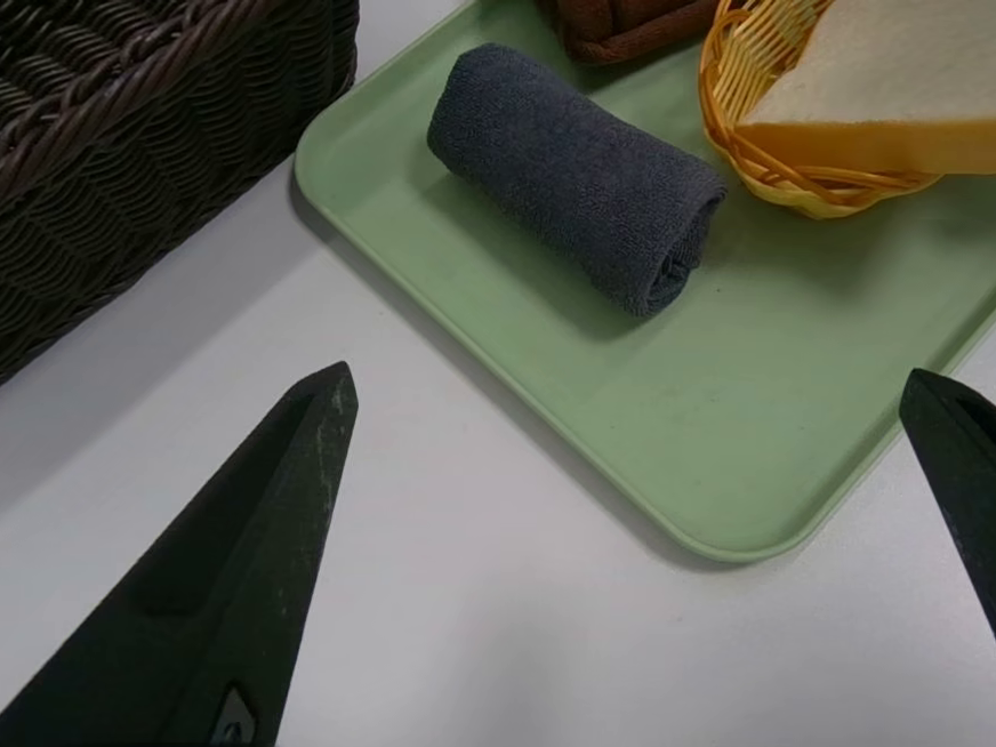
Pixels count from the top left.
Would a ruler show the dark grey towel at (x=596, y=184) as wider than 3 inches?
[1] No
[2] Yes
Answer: [1]
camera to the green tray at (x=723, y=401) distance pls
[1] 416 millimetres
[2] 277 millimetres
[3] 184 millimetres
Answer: [2]
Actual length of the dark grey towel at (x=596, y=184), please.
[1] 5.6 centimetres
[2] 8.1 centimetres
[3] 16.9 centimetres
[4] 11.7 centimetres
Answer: [4]
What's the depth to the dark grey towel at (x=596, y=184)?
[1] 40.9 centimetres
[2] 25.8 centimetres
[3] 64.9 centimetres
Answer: [2]
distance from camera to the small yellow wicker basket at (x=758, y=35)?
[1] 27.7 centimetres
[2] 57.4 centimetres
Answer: [1]
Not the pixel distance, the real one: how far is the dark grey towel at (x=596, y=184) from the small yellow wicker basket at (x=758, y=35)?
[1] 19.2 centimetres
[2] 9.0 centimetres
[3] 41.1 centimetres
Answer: [2]
